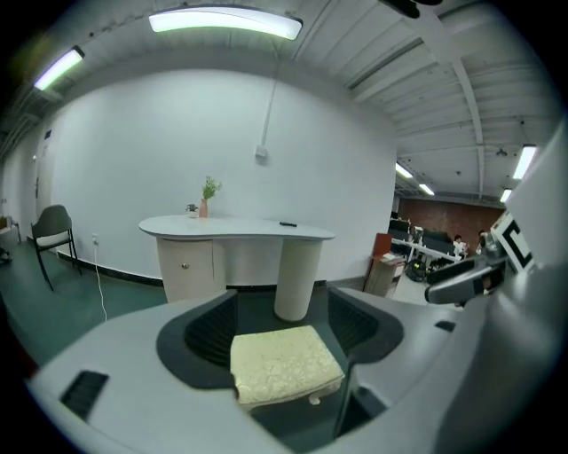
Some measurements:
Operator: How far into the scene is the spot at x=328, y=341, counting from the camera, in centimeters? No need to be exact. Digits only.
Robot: 76
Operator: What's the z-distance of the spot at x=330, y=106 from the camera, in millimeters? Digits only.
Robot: 1143
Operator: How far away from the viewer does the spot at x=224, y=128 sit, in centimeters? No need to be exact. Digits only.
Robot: 92
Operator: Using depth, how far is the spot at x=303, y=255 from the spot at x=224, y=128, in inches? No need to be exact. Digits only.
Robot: 47
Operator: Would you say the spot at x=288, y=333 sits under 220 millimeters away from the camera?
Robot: no
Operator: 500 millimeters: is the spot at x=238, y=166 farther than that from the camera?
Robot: yes
